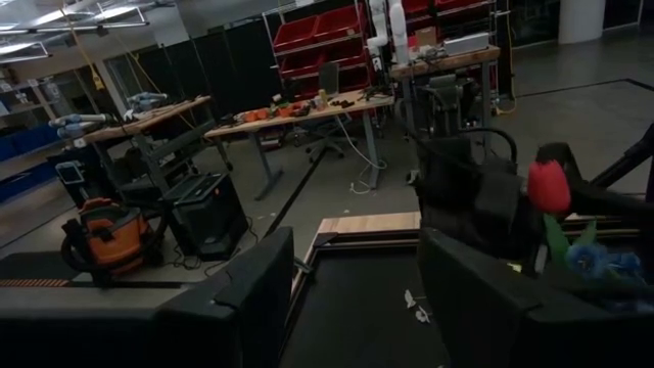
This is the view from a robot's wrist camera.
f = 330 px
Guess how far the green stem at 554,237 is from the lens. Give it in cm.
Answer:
Around 32.7 cm.
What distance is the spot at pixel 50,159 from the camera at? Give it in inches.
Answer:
About 136.8 in.
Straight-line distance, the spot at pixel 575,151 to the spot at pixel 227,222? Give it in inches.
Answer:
~117.7 in
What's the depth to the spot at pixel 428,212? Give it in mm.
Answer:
396 mm or so.
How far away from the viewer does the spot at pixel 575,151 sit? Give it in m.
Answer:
The depth is 2.797 m.
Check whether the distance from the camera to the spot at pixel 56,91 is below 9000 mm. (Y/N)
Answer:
Y
